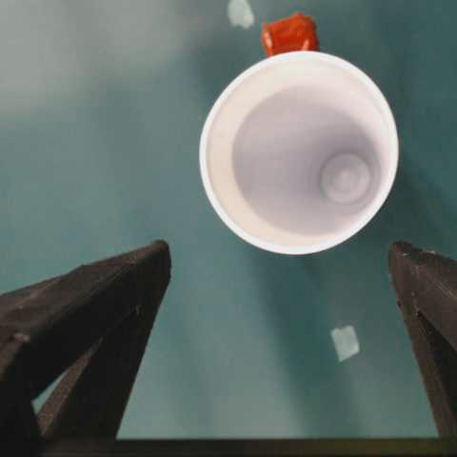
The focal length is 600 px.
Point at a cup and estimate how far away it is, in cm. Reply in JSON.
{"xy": [299, 152], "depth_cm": 28.7}
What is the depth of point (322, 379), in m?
0.32
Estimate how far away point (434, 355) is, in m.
0.10
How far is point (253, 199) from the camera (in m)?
0.26
